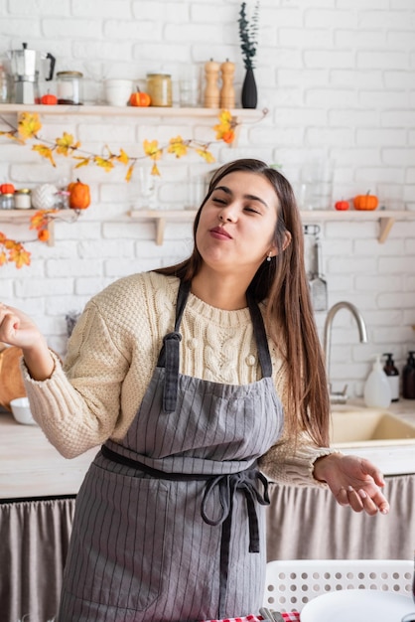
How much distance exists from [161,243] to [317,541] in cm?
123

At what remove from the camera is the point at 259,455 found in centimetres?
176

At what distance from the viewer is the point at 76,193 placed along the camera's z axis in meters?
2.97

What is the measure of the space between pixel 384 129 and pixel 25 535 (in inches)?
80.2

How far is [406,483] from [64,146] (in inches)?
65.1

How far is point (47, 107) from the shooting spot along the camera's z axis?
2861 millimetres

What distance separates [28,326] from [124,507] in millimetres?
445

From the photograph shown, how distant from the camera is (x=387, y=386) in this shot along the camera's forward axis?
3211 millimetres

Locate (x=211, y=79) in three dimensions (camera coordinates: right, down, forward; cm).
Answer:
(2, -84, 305)

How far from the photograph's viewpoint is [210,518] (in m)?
1.66

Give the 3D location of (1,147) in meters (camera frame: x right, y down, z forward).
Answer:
(-0.74, -0.59, 3.01)

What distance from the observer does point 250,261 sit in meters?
1.73

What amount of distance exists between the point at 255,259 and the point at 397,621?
756mm

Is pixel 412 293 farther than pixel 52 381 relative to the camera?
Yes

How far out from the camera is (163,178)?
10.3 feet

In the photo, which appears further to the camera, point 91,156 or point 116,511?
point 91,156

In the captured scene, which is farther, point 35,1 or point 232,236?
point 35,1

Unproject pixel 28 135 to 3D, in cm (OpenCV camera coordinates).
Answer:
(-63, -61, 292)

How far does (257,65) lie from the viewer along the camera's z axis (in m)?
3.16

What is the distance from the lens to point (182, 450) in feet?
5.39

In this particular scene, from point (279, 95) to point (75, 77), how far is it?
791 millimetres
